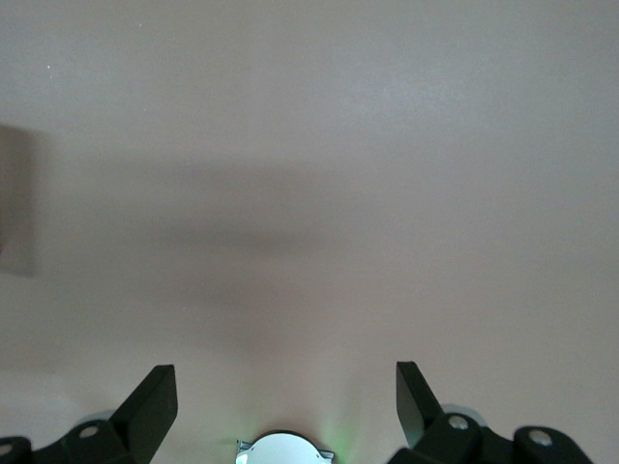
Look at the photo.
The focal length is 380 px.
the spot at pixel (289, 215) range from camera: 0.588 m
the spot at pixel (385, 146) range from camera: 0.550 m
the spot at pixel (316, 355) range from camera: 0.655 m
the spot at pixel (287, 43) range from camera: 0.519 m
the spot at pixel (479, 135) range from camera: 0.537 m
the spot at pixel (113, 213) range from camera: 0.605 m
